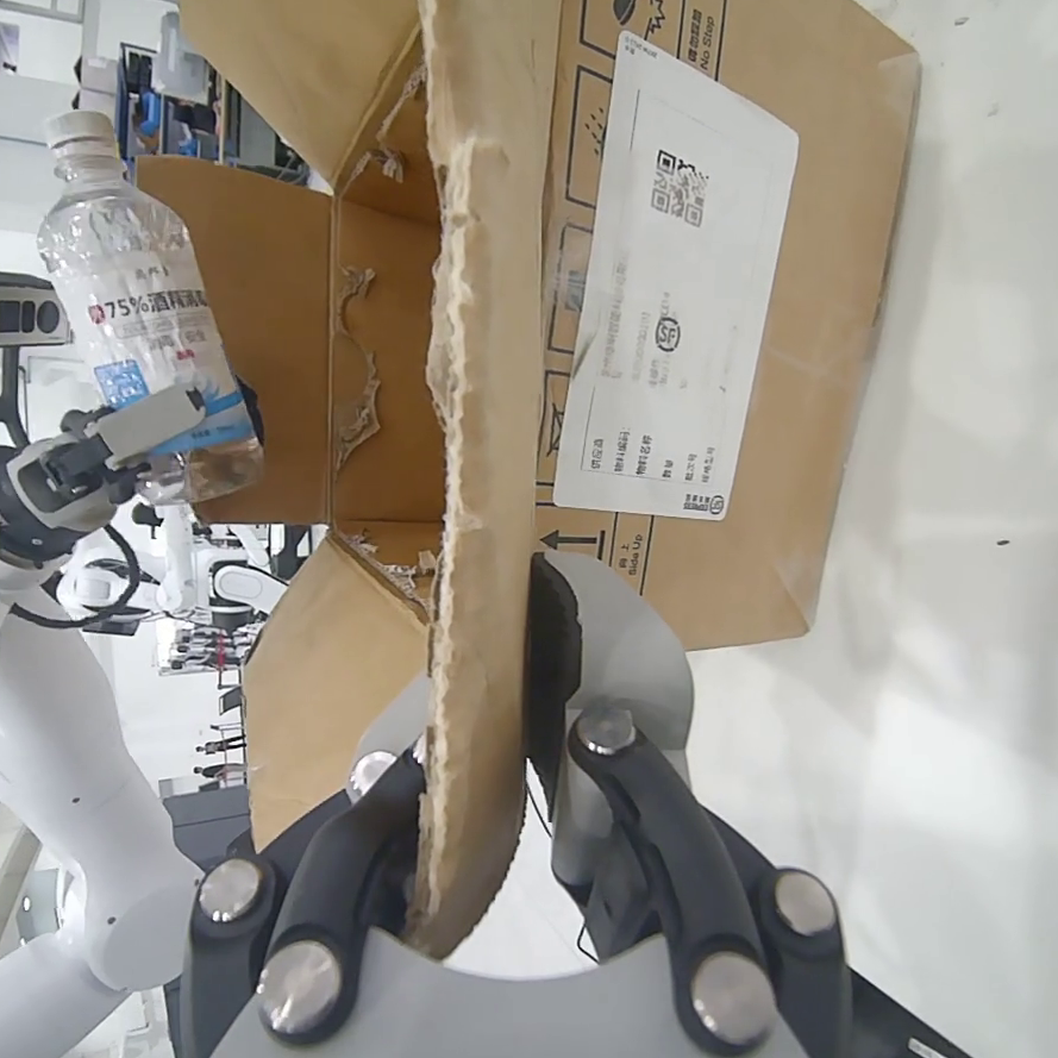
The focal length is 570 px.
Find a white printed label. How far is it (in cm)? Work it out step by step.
Position in the image: (696, 175)
Opposite edges: (646, 513), (710, 80)
Apparent size = sqrt((710 - 646)^2 + (513 - 80)^2) = 438 px
True size ≈ 12.8 cm
Depth = focal length * true size / apparent size = 570 * 12.8 / 438 = 16.7 cm
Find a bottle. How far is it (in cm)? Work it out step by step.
Position in the image: (119, 257)
Opposite edges: (74, 333), (201, 280)
Apparent size = sqrt((201 - 74)^2 + (333 - 280)^2) = 138 px
True size ≈ 6.4 cm
Depth = focal length * true size / apparent size = 570 * 6.4 / 138 = 26.4 cm
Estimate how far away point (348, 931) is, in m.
0.064
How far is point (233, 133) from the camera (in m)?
4.150
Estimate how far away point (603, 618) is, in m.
0.101
